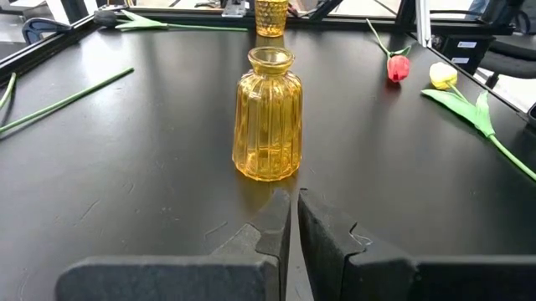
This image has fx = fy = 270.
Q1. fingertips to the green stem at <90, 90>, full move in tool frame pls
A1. 26.5 centimeters to the left, 0.9 centimeters up, 28.8 centimeters forward.

